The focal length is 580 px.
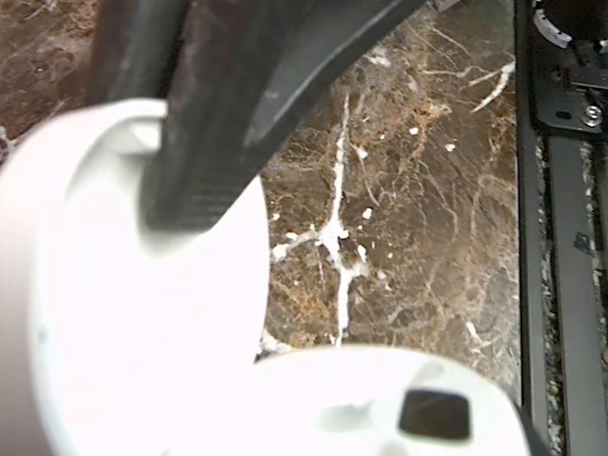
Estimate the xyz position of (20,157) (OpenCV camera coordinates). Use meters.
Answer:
(-0.030, -0.008, 0.064)

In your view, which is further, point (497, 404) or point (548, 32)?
point (548, 32)

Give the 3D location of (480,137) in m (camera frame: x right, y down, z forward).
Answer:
(0.120, -0.058, 0.383)

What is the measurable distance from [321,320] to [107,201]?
27.4 centimetres

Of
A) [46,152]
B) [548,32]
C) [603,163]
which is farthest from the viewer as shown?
[548,32]

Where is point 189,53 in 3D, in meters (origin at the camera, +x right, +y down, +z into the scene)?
(-0.014, -0.020, 0.071)

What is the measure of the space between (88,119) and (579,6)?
39.0 centimetres

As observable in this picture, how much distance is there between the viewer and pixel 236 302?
0.101 meters

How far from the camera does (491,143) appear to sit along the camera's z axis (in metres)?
0.380

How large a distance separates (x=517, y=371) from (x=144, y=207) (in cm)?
28.8

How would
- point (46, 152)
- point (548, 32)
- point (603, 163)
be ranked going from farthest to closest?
1. point (548, 32)
2. point (603, 163)
3. point (46, 152)

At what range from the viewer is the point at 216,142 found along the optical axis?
2.99 inches

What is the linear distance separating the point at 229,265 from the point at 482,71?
35.6 cm

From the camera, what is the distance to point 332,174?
0.377 meters

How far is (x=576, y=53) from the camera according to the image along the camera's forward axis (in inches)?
15.31

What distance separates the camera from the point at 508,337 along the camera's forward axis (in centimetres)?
33.0

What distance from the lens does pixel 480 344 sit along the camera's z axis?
0.329 m

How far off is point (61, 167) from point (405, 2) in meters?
0.061

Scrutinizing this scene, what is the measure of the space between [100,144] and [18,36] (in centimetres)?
43.6

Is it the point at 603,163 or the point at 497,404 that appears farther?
the point at 603,163

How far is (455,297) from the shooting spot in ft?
1.116

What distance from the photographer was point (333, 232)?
1.180 ft
